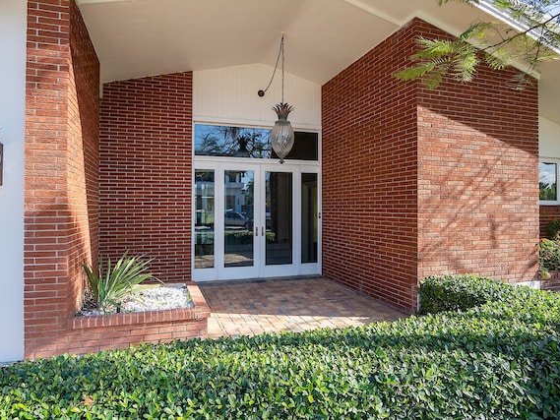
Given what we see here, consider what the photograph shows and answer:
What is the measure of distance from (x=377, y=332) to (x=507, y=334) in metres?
0.91

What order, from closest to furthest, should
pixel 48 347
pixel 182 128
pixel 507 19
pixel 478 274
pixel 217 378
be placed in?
pixel 217 378 → pixel 48 347 → pixel 507 19 → pixel 478 274 → pixel 182 128

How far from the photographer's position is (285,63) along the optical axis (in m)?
7.09

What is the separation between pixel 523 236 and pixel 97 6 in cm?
693

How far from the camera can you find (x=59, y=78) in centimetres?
354

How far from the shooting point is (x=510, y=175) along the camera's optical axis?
18.9 feet

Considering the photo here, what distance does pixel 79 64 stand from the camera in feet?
13.3

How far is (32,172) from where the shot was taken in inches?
136

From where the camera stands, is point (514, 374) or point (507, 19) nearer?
point (514, 374)

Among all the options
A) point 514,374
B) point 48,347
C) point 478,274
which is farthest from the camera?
point 478,274

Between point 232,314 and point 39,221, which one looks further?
point 232,314

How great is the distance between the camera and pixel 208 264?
709 cm

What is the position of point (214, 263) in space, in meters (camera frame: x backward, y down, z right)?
(-7.14, 1.09, -1.35)

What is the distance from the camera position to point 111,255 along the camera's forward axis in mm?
6276

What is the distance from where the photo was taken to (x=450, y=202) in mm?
5344

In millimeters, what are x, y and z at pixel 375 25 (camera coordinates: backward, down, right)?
(-5421, -2818, 1448)

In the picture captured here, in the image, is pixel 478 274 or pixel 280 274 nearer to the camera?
pixel 478 274

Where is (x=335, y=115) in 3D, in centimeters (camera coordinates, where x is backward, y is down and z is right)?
(-727, -194, 112)

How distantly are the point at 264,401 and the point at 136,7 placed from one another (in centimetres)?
453

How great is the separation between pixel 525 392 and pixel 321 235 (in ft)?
18.6

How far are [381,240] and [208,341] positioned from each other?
409cm

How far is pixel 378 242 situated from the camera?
235 inches

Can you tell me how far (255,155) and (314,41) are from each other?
248cm
